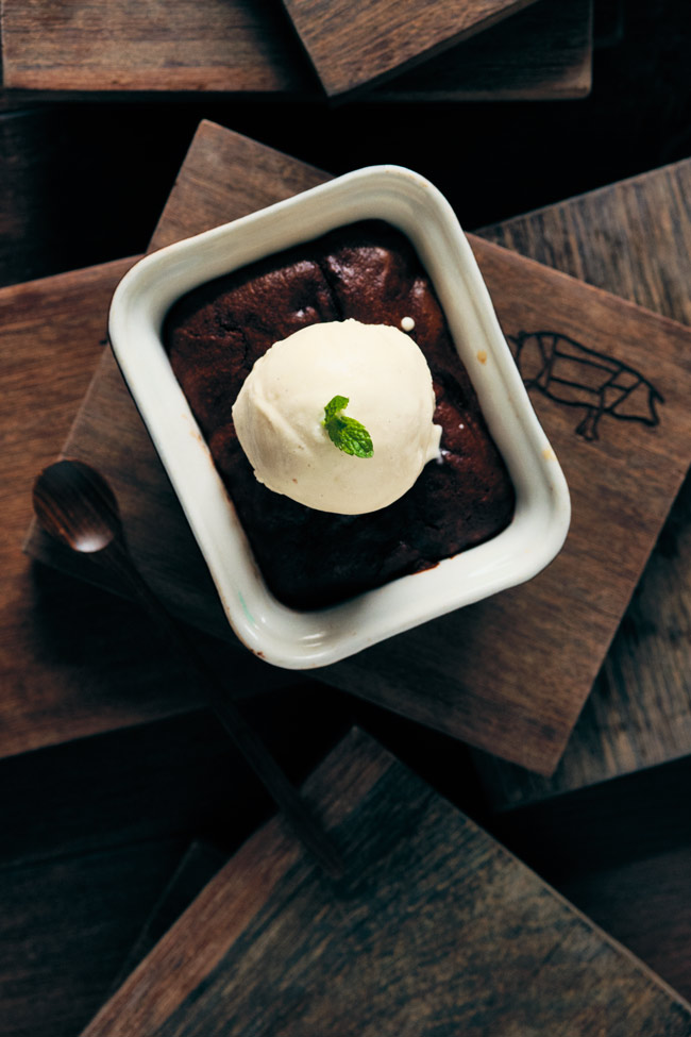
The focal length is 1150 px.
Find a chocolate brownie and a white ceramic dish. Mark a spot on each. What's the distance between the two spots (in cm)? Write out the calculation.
Chocolate brownie: at (272, 316), depth ≈ 34.6 cm
White ceramic dish: at (207, 485), depth ≈ 34.3 cm
Difference across the image ≈ 5.4 cm
Depth difference = 34.6 - 34.3 = 0.3 cm
Distance = √(difference across the image² + depth difference²) = √(5.4² + 0.3²) = 5.4 cm
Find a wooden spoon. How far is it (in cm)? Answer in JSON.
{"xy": [103, 537], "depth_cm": 37.7}
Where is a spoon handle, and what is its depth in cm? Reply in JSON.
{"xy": [226, 713], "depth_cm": 39.6}
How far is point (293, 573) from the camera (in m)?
0.35
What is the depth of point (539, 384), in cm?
39.5
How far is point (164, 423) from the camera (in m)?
0.34
